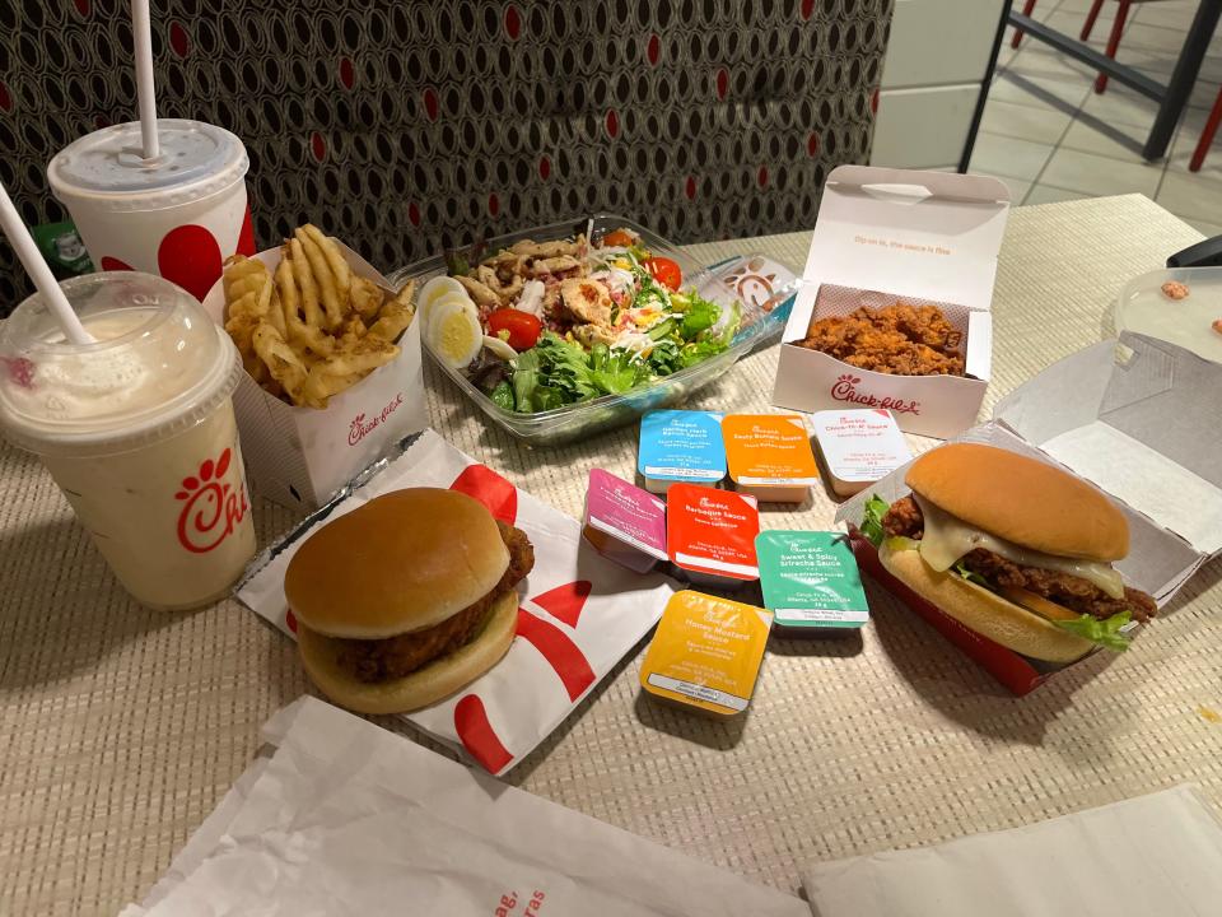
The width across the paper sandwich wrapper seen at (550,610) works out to 0.147 m.
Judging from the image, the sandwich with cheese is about 0.132 m long.
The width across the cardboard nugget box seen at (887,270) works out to 0.114 m.
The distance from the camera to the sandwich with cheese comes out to 0.469 m.
